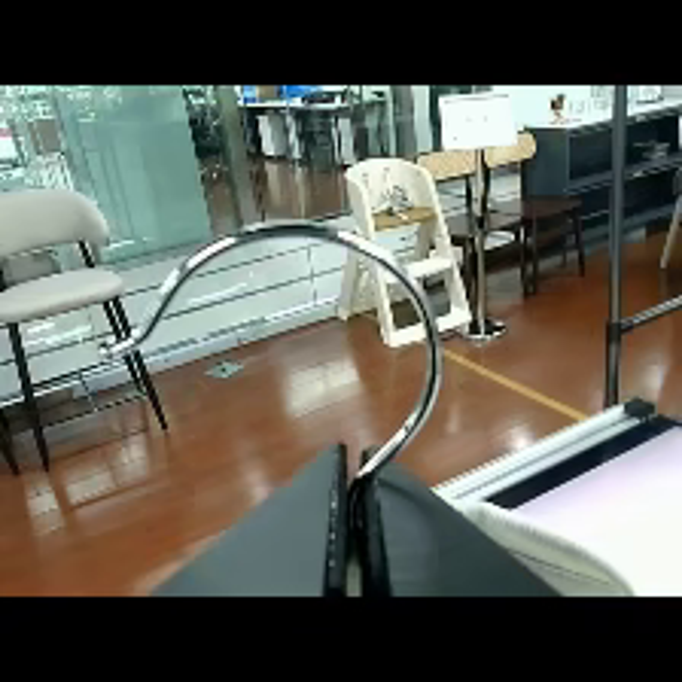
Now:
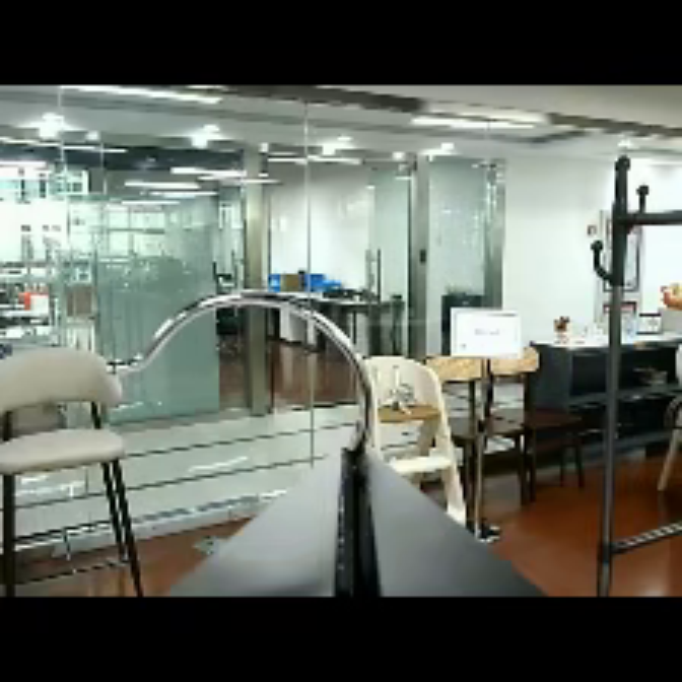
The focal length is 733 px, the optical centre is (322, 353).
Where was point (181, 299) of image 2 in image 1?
[152, 124]
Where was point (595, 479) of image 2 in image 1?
[596, 262]
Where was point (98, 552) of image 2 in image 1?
[117, 389]
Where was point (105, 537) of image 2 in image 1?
[120, 374]
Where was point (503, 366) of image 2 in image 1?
[498, 156]
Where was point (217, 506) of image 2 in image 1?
[224, 333]
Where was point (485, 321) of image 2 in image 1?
[476, 108]
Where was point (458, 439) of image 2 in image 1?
[456, 239]
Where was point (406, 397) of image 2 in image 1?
[400, 200]
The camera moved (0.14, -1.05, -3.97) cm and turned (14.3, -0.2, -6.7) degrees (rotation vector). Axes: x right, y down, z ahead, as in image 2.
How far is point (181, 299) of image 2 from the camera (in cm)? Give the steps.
Match in image 1: (152, 124)
Lens distortion: small
Without the rotation = (152, 124) rotated by (-14.3, 0.2, 6.7) degrees = (179, 297)
Parallax in x = 179 − 181 = -2 px, too small to triangulate
Depth ≈ 370.8 cm
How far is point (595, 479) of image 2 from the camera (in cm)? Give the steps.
Match in image 1: (596, 262)
Lens distortion: small
Without the rotation = (596, 262) rotated by (-14.3, 0.2, 6.7) degrees = (599, 479)
Parallax in x = 599 − 595 = 4 px, too small to triangulate
Depth ≈ 424.1 cm
